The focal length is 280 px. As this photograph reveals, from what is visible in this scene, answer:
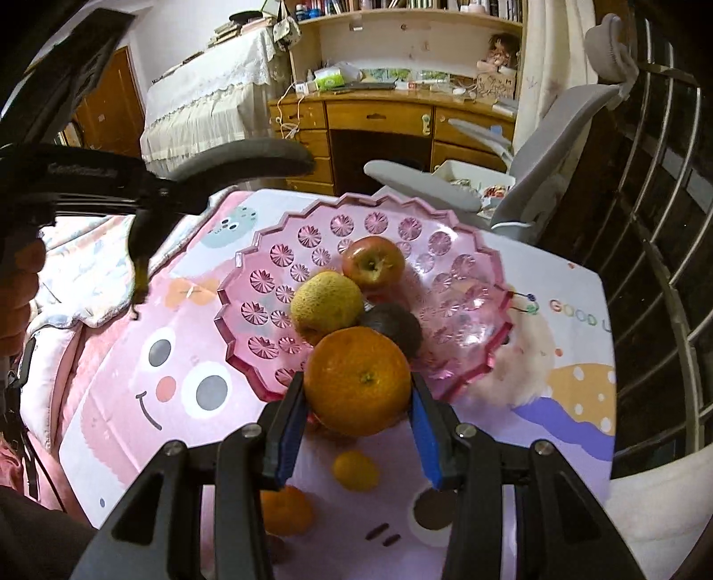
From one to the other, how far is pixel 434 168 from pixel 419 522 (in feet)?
3.85

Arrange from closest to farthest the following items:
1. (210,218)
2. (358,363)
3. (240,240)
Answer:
(358,363)
(240,240)
(210,218)

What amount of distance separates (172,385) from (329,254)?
248 millimetres

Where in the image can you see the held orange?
(358, 379)

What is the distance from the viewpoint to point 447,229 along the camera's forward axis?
290 mm

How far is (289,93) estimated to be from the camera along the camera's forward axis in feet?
3.71

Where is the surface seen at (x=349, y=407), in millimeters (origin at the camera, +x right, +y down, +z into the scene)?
(-3, 37, 97)

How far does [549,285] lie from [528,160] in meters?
0.37

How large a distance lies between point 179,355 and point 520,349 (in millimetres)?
393

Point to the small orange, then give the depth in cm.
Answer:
(285, 508), 15.3 cm

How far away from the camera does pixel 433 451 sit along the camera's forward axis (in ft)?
0.24

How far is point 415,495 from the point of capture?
0.594ft

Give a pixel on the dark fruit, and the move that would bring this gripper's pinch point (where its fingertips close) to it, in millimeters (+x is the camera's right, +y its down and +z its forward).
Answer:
(395, 327), offset (27, -21, 76)

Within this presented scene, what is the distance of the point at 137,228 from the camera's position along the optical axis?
0.399 ft

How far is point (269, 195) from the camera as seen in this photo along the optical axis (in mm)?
485

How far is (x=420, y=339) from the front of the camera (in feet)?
0.71

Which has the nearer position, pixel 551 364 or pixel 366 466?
pixel 366 466

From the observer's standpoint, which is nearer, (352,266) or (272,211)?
(352,266)

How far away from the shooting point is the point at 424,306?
287mm

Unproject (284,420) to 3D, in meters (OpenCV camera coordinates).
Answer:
(-0.025, 0.038, 0.084)
